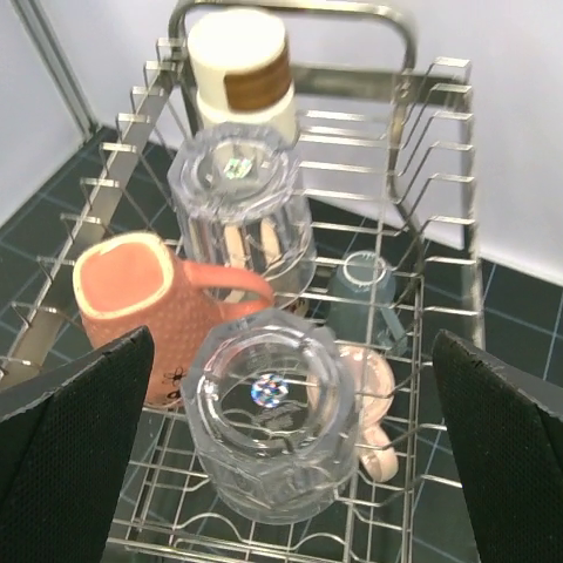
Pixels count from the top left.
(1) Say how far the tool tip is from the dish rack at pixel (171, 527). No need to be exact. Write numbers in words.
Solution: Forty-four centimetres.
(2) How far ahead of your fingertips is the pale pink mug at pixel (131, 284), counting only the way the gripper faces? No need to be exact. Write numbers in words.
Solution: Four centimetres.
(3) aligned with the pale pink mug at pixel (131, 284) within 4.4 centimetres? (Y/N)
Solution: N.
